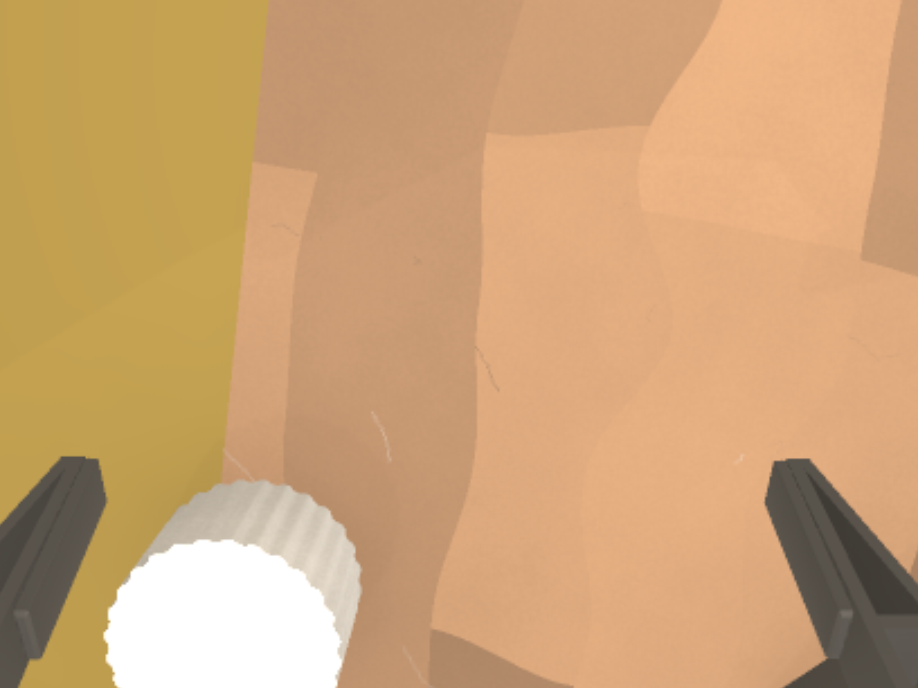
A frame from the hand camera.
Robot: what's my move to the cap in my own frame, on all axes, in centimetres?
Left 3.2 centimetres, then down 3.6 centimetres, then forward 0.9 centimetres

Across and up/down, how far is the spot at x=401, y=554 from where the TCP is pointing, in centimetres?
Left 0.7 centimetres, then down 4.3 centimetres

